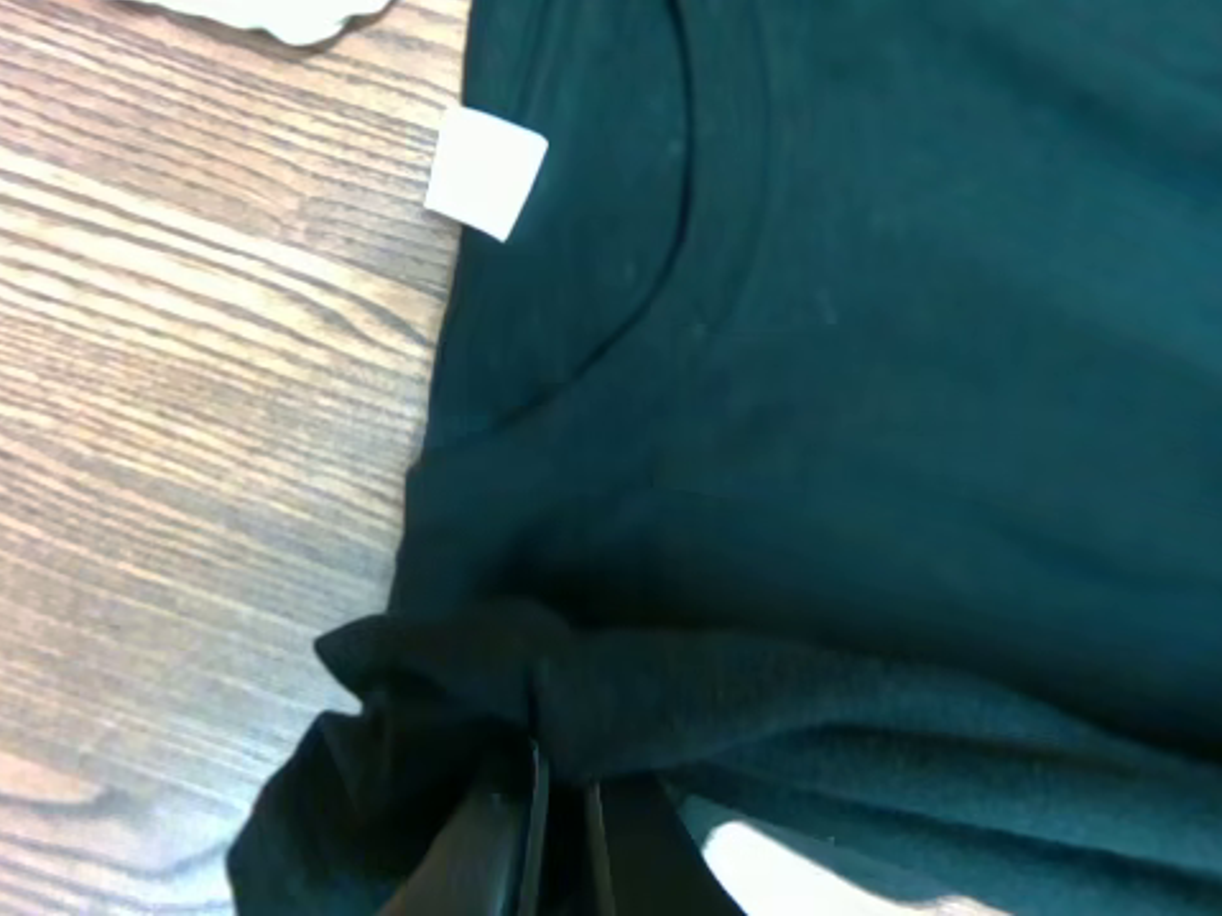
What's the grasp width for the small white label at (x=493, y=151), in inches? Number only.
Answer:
1.0
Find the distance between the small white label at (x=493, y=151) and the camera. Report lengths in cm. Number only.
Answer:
20.9
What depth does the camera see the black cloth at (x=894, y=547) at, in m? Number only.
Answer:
0.225
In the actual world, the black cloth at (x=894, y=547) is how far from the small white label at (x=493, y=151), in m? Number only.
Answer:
0.148
